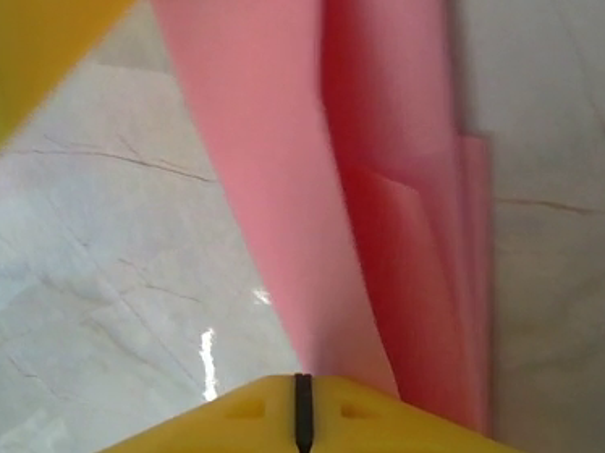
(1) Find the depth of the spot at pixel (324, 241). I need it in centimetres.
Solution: ~9.1 cm
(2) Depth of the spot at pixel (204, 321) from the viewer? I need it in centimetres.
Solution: ~12.6 cm
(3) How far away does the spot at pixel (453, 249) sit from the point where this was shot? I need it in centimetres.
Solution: ~7.8 cm
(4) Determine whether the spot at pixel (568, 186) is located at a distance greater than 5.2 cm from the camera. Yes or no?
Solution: yes
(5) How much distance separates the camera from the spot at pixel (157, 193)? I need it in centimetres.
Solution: ~12.0 cm
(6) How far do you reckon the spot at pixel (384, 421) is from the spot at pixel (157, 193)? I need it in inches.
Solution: ~2.5 in
